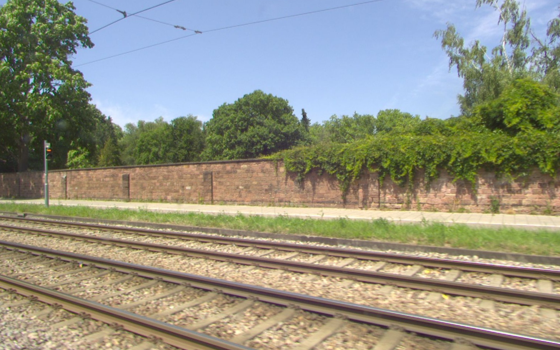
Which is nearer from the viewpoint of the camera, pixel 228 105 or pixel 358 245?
pixel 358 245

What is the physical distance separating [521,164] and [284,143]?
187 feet

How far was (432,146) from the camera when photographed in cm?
1291

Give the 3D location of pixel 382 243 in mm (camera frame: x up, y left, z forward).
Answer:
(-1402, -2181, 7900)

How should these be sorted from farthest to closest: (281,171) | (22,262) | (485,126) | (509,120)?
(281,171)
(485,126)
(509,120)
(22,262)

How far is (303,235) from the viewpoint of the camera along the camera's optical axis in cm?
910

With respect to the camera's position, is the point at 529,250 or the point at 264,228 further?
the point at 264,228

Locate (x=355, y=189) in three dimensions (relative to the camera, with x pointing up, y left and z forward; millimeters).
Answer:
(-531, -2971, 14526)

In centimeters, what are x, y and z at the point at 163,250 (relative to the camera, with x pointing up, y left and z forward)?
(-159, 254, 836)

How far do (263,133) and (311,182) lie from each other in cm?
5107

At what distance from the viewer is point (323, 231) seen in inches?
355

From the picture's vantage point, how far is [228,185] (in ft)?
60.7

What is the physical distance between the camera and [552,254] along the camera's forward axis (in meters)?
6.36

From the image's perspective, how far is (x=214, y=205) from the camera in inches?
710

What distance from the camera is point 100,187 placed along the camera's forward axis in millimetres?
25008

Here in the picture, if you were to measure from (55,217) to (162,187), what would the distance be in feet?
19.9

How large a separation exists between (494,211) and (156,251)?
410 inches

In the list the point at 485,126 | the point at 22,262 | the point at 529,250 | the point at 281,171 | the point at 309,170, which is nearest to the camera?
the point at 529,250

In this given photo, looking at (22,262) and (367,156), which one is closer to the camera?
(22,262)

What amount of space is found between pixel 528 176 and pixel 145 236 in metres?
11.8

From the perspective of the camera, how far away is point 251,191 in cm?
1770

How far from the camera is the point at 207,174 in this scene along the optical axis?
19.2 m

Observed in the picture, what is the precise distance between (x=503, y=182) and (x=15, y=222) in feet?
59.6
